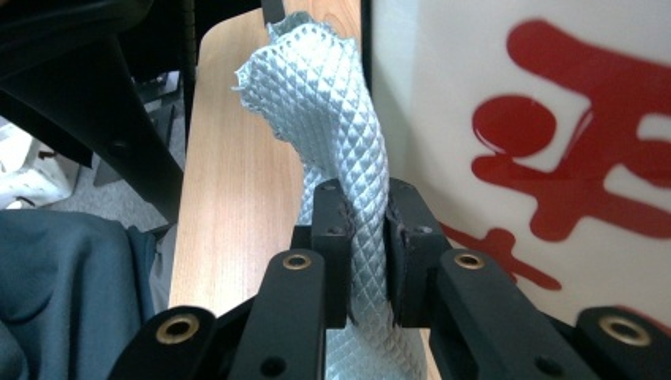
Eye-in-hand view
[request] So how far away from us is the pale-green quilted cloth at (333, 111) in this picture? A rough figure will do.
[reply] around 9 cm
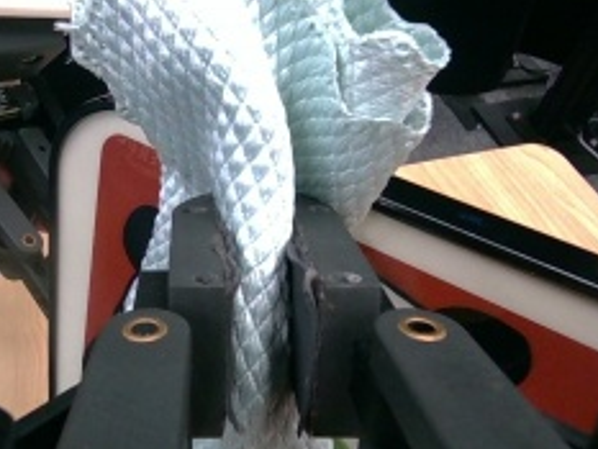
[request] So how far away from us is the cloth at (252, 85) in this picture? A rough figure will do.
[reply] around 8 cm
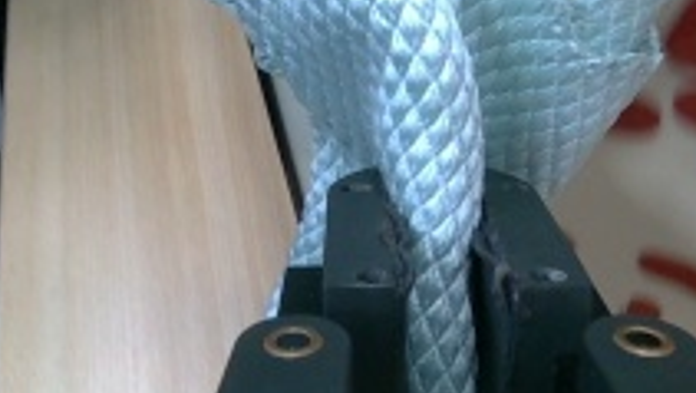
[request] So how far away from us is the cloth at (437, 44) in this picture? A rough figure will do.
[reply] around 8 cm
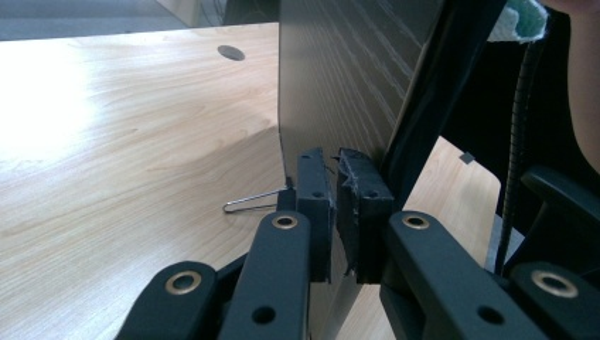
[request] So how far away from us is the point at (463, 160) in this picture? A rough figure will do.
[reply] around 60 cm
